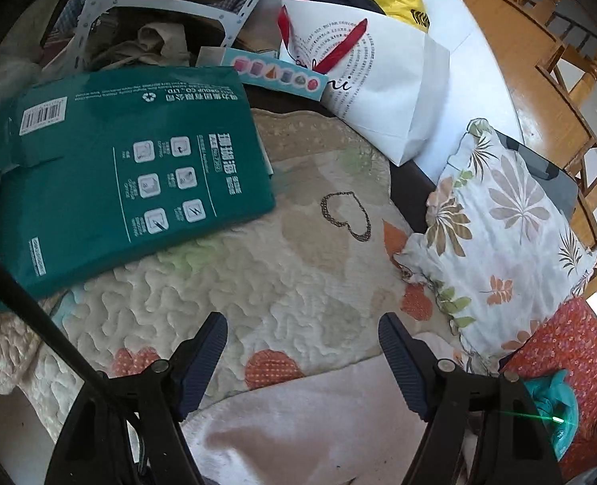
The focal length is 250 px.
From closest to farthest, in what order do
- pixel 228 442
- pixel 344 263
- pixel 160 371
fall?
pixel 160 371, pixel 228 442, pixel 344 263

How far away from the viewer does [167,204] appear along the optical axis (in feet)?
0.658

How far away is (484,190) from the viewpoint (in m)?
0.392

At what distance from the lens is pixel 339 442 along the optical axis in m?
0.189

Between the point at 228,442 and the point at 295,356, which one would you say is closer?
the point at 228,442

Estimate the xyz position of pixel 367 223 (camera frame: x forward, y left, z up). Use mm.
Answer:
(430, -123, 35)

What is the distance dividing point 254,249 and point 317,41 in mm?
402

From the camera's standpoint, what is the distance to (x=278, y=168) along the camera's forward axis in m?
0.364

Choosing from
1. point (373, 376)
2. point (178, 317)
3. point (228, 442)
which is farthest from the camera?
point (373, 376)

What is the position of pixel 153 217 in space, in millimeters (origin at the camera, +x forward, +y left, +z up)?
(191, 129, 23)

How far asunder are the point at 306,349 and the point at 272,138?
0.967 ft

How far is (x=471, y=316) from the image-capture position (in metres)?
0.388

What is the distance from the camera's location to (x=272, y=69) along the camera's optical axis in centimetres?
32.9

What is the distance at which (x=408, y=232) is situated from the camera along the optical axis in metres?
0.514

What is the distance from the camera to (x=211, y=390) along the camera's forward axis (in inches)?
6.69

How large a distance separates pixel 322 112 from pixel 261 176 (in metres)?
0.269

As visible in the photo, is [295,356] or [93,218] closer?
[93,218]

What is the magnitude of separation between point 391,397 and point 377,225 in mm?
303

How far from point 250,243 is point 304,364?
0.143m

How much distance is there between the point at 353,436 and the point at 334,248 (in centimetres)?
24.8

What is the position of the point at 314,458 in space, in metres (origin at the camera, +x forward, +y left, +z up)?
(0.165, -0.013, -0.204)

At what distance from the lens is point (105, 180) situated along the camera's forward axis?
0.158 meters

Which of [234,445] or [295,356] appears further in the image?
[295,356]
